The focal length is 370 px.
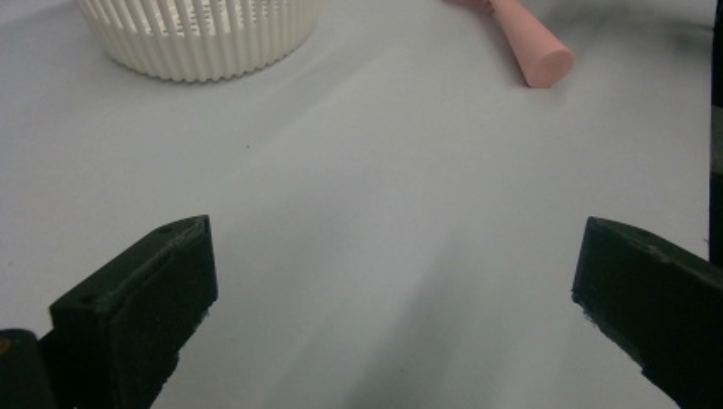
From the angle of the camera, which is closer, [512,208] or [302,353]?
[302,353]

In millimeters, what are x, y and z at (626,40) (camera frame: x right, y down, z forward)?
(228, -142, 316)

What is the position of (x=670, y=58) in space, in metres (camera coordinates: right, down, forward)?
(0.256, -0.121, 0.304)

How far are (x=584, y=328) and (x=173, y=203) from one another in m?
0.19

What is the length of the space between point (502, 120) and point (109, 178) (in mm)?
220

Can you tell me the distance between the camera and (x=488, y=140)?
0.720 ft

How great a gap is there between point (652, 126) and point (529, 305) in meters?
0.18

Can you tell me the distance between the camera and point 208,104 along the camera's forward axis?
21.2cm

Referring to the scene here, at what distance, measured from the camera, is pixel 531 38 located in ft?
0.82

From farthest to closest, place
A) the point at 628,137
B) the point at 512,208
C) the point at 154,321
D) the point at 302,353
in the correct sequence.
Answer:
the point at 628,137
the point at 512,208
the point at 302,353
the point at 154,321

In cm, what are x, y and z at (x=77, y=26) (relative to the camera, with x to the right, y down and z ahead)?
(-18.8, -11.8, 24.3)

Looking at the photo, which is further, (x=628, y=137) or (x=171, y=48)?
(x=628, y=137)

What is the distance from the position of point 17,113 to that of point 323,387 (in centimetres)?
21.1

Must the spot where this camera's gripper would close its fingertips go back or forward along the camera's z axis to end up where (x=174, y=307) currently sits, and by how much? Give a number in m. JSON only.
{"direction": "back", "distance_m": 0.042}

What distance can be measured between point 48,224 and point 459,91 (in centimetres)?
23.4

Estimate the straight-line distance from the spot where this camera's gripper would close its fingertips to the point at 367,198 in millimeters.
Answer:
72

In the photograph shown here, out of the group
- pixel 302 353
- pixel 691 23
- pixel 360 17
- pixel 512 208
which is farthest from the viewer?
pixel 691 23

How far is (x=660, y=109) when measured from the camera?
25.8 centimetres

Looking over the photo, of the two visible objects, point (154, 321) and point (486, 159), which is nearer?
point (154, 321)

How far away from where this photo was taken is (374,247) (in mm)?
168

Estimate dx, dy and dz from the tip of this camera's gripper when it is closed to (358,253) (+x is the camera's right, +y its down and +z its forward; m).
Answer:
(-0.011, 0.014, 0.052)

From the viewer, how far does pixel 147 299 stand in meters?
0.06

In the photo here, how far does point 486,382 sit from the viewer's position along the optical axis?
0.14 meters

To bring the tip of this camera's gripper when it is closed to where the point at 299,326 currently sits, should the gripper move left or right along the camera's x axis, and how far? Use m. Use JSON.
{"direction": "left", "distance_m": 0.034}

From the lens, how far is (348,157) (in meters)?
0.20

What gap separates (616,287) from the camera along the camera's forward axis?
0.254ft

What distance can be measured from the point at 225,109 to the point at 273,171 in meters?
0.06
